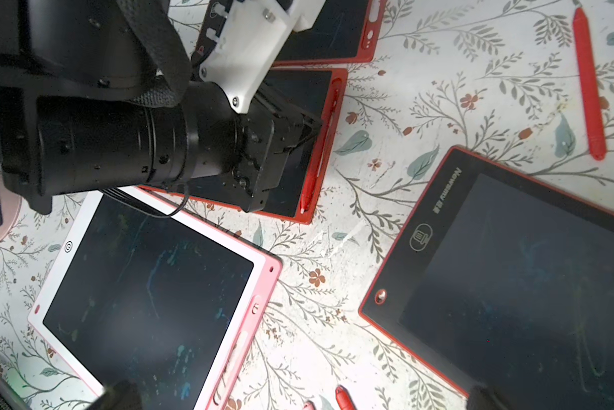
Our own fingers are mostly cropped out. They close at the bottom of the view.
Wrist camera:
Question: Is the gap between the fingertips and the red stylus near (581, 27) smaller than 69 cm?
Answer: Yes

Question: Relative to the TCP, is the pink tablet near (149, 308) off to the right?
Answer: No

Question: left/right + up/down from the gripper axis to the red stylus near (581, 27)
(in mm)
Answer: right: 201 / up: 87

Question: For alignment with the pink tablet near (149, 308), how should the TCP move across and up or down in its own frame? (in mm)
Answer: left: 160 / down: 143

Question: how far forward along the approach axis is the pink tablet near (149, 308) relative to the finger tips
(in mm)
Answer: 193

